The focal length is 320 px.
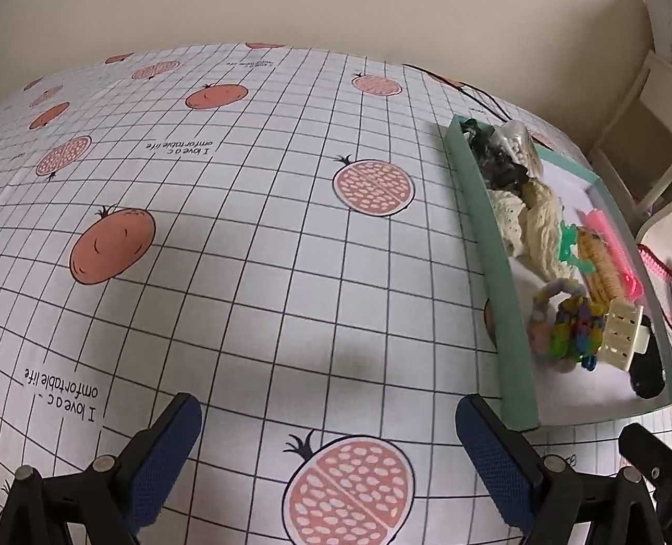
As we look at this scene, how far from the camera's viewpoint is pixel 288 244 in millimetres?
200

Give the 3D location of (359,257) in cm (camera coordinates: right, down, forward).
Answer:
(1.5, -0.9, 20.2)

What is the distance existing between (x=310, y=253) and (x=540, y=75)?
56.6 cm

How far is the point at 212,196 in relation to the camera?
0.705 feet

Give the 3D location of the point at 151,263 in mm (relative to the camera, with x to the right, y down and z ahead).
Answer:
(-115, -9, 178)

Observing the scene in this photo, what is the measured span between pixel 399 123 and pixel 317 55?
21.6cm

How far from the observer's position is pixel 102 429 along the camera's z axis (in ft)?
0.393

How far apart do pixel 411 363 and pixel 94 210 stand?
0.253 metres

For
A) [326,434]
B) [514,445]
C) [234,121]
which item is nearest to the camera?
[514,445]

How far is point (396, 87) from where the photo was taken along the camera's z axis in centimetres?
37.1

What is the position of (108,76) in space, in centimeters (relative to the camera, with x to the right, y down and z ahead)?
(-36.0, -33.6, 35.0)

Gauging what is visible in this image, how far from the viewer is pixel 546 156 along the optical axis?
11.92 inches

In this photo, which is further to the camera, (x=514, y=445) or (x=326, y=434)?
(x=326, y=434)

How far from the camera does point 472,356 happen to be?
176mm

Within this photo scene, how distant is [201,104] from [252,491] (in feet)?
1.139

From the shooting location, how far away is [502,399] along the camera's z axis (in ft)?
0.529

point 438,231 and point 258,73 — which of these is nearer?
point 438,231

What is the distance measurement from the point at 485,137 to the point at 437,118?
4.54 inches

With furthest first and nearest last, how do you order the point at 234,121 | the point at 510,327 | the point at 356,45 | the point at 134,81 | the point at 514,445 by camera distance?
1. the point at 356,45
2. the point at 134,81
3. the point at 234,121
4. the point at 510,327
5. the point at 514,445

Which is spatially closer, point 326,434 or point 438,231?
point 326,434

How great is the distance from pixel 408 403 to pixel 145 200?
0.741 feet

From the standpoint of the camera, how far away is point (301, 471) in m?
0.129

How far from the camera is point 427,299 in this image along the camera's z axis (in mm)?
193
